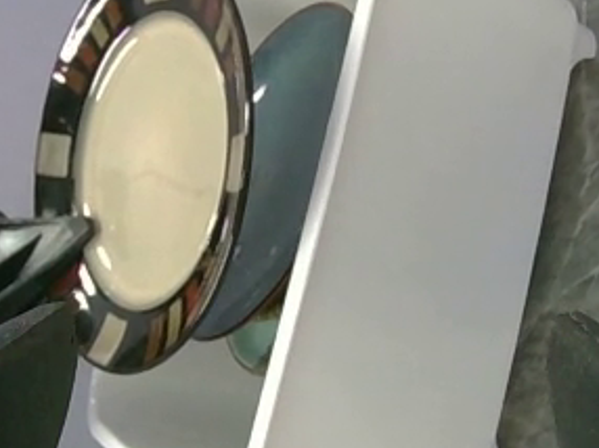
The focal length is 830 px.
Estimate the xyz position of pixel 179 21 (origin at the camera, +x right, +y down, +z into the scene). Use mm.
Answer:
(-62, -104, 427)

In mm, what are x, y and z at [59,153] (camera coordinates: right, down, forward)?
(-147, -43, 511)

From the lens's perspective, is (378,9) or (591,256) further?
(591,256)

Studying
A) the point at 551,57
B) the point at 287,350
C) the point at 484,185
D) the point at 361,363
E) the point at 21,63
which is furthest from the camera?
the point at 21,63

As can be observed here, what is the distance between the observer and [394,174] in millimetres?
381

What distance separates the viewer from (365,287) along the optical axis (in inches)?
14.72

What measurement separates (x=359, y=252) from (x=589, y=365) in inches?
9.87

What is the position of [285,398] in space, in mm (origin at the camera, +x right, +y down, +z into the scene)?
(-6, 74, 350)

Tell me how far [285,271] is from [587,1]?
0.841 feet

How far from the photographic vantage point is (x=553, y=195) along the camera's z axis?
0.474 metres

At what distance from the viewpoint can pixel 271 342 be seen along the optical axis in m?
0.490

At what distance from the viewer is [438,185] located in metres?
0.399

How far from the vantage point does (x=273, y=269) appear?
41.2 cm

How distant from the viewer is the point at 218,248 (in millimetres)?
364

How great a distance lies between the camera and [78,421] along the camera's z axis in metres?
0.942

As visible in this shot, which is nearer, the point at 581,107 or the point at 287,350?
the point at 287,350

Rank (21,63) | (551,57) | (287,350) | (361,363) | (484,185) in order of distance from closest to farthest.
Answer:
(287,350) < (361,363) < (484,185) < (551,57) < (21,63)

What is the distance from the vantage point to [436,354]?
1.322 ft

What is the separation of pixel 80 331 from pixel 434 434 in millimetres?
206

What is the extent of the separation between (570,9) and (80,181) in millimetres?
303

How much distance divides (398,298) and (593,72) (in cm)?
19.4

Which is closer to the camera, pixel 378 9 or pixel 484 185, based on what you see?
pixel 378 9

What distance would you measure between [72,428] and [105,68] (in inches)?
22.57
